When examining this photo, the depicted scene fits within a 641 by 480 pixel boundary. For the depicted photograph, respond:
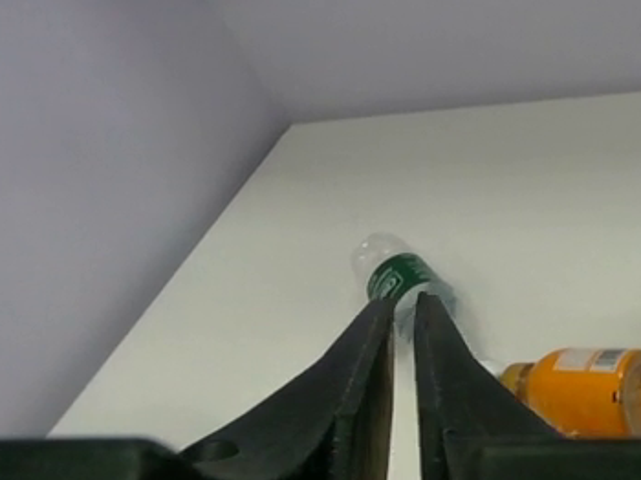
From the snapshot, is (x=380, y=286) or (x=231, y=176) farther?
(x=231, y=176)

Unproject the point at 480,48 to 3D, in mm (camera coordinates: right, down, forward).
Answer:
(188, -226, 831)

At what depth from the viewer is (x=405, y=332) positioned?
121 millimetres

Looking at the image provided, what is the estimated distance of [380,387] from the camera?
97mm

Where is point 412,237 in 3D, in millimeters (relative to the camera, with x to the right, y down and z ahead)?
(100, -3, 777)

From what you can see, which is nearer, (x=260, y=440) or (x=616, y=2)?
(x=260, y=440)

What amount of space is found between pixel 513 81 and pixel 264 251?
36.7cm

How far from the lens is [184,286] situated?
95.0 centimetres

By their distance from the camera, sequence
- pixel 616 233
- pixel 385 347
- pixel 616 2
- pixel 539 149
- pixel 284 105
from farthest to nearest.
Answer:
pixel 284 105 > pixel 539 149 > pixel 616 2 > pixel 616 233 > pixel 385 347

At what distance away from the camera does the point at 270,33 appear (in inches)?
39.94

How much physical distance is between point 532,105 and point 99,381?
0.605 m

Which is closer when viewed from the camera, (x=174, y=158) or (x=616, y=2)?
(x=616, y=2)

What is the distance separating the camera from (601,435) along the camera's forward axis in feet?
1.470

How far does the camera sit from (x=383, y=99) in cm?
99.0

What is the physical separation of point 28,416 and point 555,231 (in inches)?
25.39

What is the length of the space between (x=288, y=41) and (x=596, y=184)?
0.500 metres

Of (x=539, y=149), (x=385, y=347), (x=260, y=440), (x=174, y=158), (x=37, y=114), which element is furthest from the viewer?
(x=174, y=158)

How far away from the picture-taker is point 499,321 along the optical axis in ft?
2.055

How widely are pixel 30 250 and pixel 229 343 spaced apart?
269mm

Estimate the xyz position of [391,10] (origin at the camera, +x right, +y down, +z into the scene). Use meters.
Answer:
(0.085, -0.277, 0.863)

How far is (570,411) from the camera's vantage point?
1.527 feet

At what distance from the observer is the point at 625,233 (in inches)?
24.23

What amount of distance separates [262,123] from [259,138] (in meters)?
0.024
